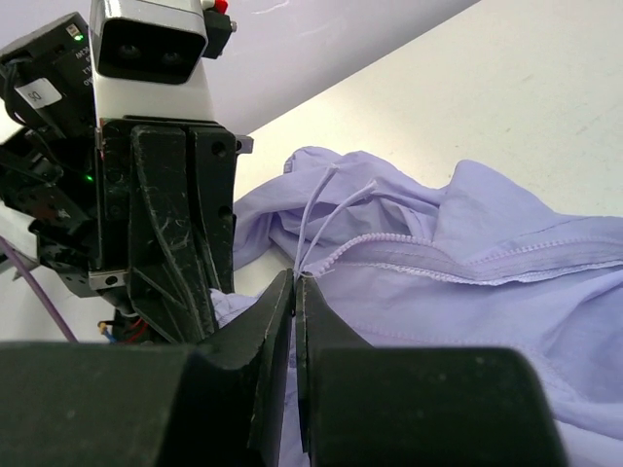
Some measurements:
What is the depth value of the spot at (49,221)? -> roughly 29.8 cm
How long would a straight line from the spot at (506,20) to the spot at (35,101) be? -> roughly 59.7 cm
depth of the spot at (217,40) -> roughly 17.9 cm
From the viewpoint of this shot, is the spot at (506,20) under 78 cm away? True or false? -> true
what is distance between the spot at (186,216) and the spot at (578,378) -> roughly 25.4 cm
